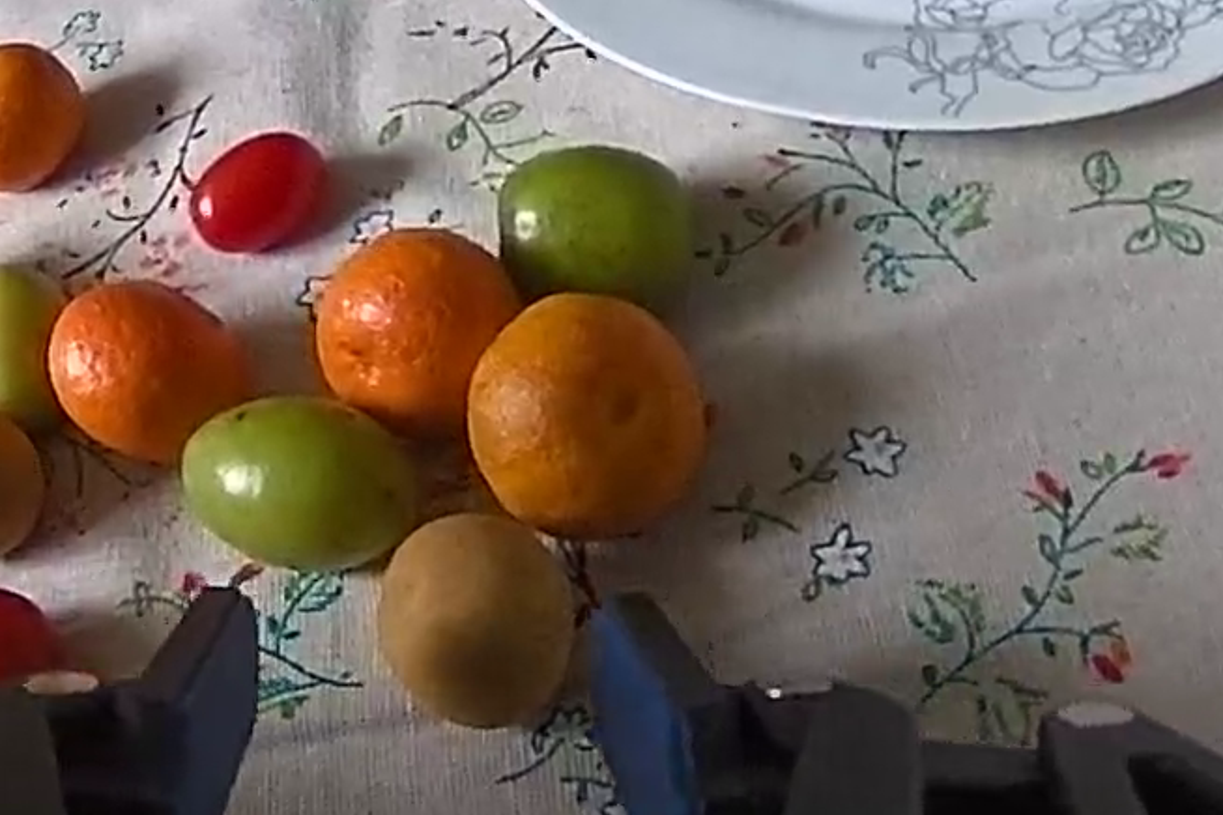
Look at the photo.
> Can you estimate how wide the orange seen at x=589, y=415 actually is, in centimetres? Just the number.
3.5
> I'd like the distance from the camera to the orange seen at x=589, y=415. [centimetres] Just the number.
18.8
